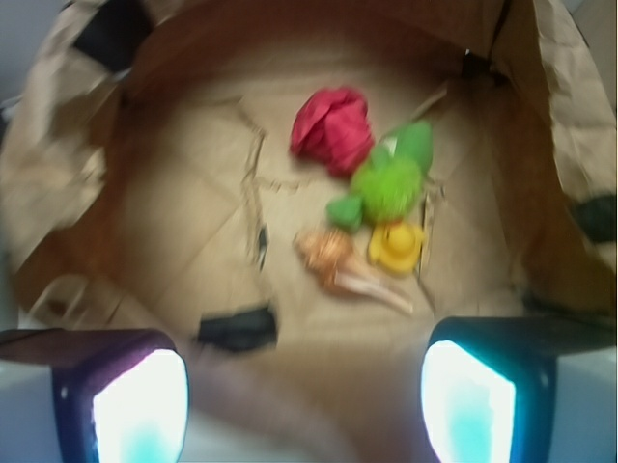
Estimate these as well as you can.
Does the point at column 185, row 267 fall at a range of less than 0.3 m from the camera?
Yep
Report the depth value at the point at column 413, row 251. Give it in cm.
Roughly 19.2 cm
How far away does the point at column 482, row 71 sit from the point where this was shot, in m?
Roughly 0.201 m
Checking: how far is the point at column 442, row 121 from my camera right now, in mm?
Roughly 216 mm
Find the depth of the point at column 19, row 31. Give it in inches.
Roughly 8.3 in
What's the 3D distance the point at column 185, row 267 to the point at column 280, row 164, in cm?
Roughly 9.3 cm
